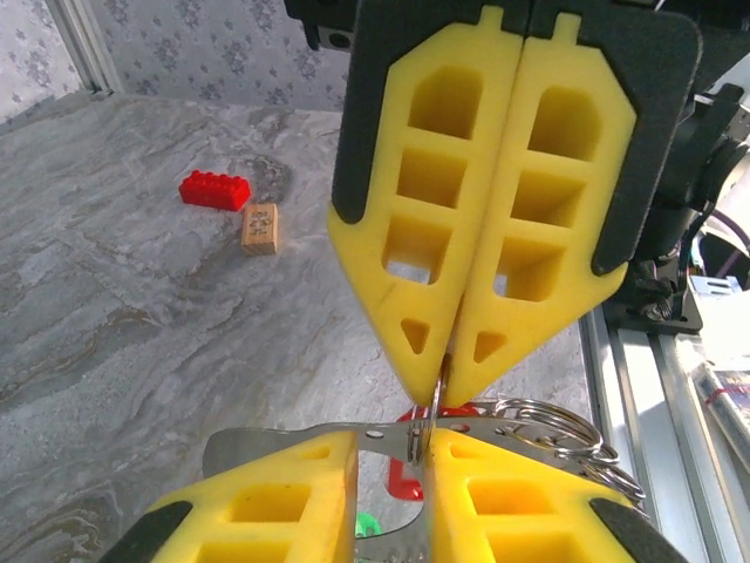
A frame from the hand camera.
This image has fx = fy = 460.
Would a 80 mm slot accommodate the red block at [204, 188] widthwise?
yes

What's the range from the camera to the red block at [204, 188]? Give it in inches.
It's roughly 18 in from the lens.

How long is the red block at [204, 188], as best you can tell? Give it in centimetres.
Somewhere around 7 cm.

